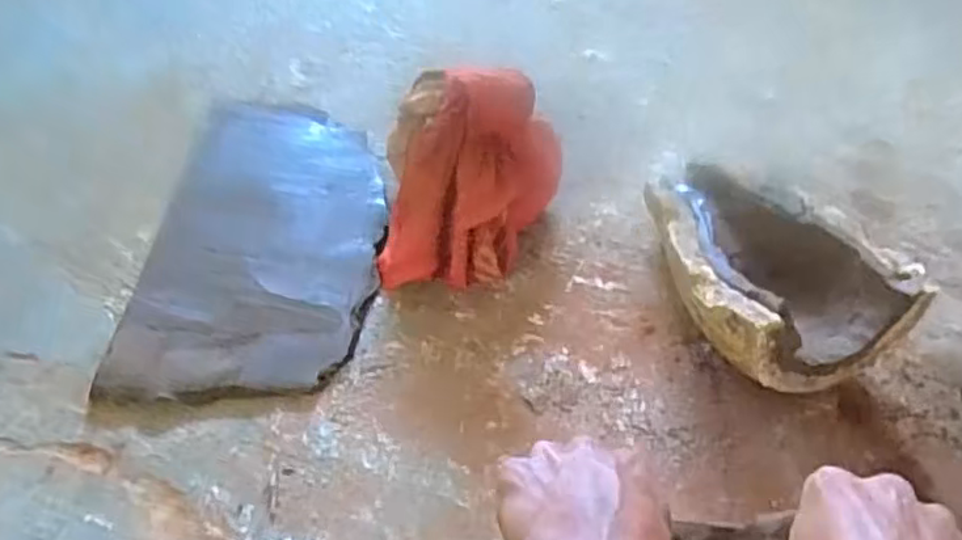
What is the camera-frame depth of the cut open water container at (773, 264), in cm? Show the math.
Edge pixels: (647, 184), (909, 332)
True size across the view ≈ 26.1 cm
Size in pixels = sqrt((909 - 647)^2 + (332 - 184)^2) = 301 px
Focal length ≈ 780 px
Depth = focal length * true size / size in pixels = 780 * 26.1 / 301 = 67.6 cm
